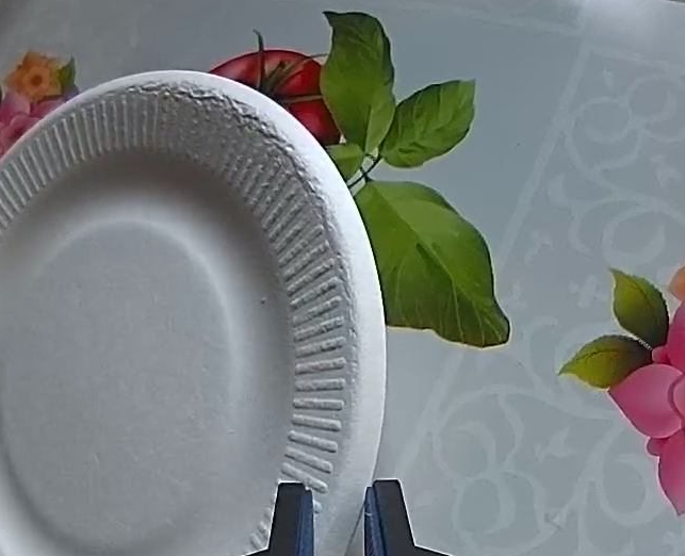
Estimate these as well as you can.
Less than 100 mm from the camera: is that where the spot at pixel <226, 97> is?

No

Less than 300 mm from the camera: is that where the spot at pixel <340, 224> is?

Yes

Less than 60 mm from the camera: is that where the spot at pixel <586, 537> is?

No

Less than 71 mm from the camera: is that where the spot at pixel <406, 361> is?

No

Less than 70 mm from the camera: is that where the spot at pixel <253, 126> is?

No

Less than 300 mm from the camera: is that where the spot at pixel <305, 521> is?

Yes

